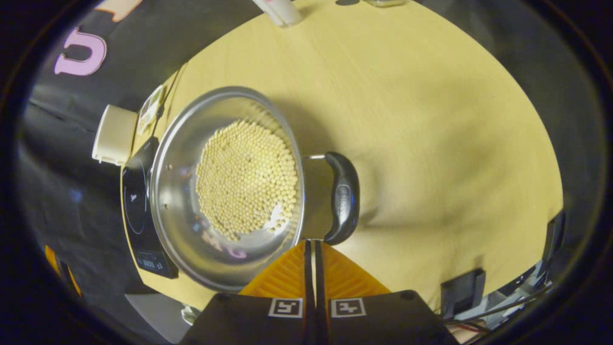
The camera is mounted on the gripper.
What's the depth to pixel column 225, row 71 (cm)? 35.2
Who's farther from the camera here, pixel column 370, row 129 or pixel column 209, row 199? pixel column 209, row 199
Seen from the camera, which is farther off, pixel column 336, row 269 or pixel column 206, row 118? pixel column 206, row 118
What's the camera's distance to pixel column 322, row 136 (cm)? 24.0
